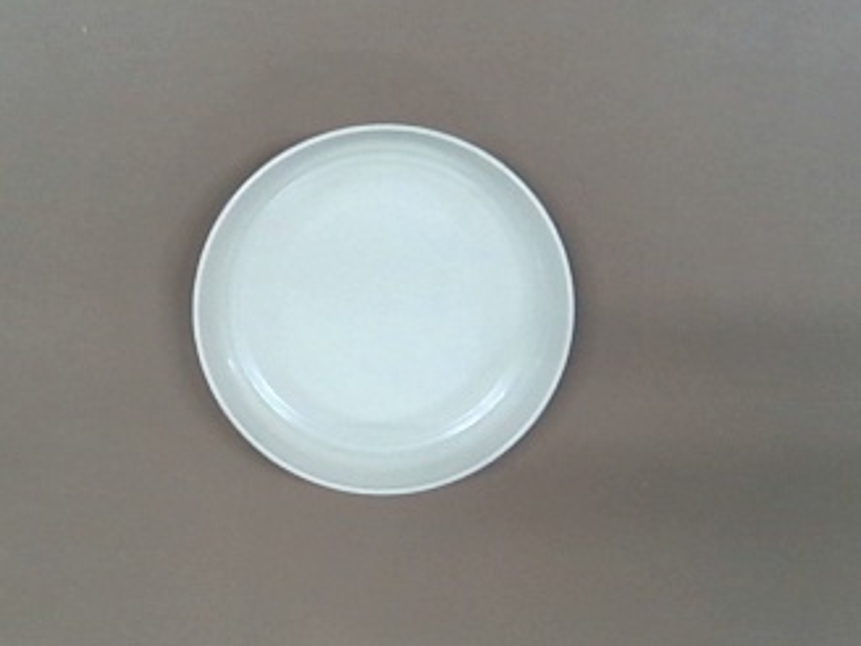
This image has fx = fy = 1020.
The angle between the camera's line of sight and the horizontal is 76 degrees.
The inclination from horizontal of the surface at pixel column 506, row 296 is 17 degrees.
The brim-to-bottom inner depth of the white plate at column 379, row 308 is 0.02 meters.
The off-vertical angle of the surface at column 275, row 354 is 81 degrees.
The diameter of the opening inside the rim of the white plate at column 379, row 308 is 0.19 meters.
